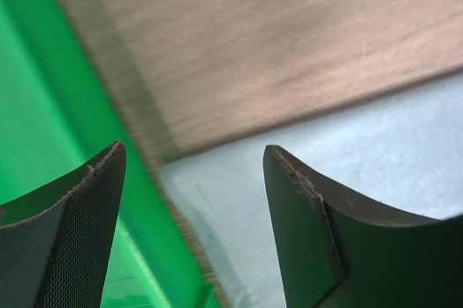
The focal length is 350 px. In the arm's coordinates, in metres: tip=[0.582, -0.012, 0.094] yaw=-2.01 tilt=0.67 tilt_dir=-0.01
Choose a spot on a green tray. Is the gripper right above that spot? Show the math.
Green tray: at (16, 109)
Spot straight below the gripper: (235, 103)
Gap right in the picture ~ -0.176 m
Gap up in the picture ~ -0.021 m
Picture right, in the arm's axes = (cos(yaw), sin(yaw)) = (cos(-2.01), sin(-2.01)) = (-0.425, -0.905)
Picture up, in the arm's axes = (-sin(yaw), cos(yaw)) = (0.905, -0.425)
Move = gap right * picture right + gap up * picture up = -0.176 * (-0.425, -0.905) + (-0.021) * (0.905, -0.425) = (0.056, 0.168) m
Target = tip + move = (0.582, -0.012) + (0.056, 0.168) = (0.638, 0.156) m
Length of the move = sqrt(0.056**2 + 0.168**2) = 0.177 m
Lined up (within 0.02 m)? 0.177 >= 0.02, so no
